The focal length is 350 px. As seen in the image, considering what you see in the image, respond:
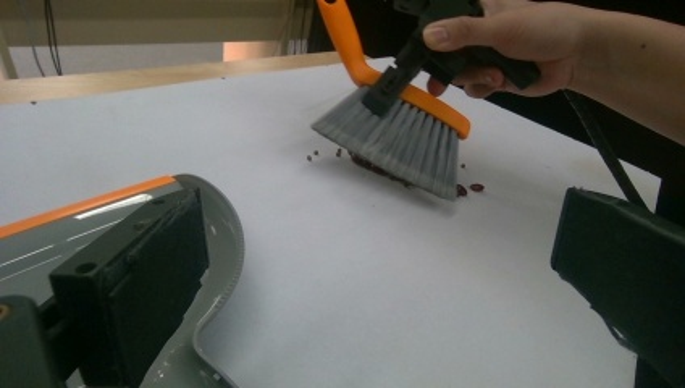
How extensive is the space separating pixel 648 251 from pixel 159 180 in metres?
0.28

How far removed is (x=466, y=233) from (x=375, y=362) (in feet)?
0.51

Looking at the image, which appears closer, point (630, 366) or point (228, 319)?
point (228, 319)

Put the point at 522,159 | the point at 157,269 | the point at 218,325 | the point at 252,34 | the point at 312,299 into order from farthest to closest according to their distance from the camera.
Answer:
the point at 252,34 > the point at 522,159 > the point at 312,299 > the point at 218,325 > the point at 157,269

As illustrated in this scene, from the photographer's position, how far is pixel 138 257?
62 mm

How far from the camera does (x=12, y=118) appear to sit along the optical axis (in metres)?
0.30

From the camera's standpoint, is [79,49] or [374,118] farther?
[79,49]

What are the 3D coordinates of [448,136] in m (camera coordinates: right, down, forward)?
(0.096, -0.052, 0.318)

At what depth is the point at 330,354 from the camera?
193mm

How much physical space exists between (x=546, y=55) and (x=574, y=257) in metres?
0.26

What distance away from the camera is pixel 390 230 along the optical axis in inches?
11.34

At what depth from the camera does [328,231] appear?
0.27m

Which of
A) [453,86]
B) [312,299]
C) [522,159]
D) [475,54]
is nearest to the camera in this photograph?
[312,299]

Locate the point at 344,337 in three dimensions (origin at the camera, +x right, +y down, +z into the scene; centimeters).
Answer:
(0.1, 8.3, 20.3)

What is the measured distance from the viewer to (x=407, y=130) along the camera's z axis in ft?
1.01

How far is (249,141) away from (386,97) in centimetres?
14.3

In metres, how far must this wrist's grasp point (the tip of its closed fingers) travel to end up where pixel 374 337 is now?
0.13

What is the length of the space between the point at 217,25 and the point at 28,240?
165.4cm

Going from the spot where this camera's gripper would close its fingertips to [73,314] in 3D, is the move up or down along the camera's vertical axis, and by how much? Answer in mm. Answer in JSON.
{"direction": "down", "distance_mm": 17}

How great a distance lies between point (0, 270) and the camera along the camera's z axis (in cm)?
18.6

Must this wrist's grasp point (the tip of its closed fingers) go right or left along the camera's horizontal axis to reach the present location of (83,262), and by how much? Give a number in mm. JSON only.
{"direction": "left", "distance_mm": 52}

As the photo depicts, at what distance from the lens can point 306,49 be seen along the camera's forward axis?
1671 millimetres

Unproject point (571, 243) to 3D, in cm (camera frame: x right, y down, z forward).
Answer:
(5.7, 1.2, 8.7)

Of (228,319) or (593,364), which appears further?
(593,364)

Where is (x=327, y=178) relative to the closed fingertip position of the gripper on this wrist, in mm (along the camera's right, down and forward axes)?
(-24, -16, 216)

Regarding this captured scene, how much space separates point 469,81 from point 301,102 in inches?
8.47

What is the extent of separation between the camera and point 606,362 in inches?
8.98
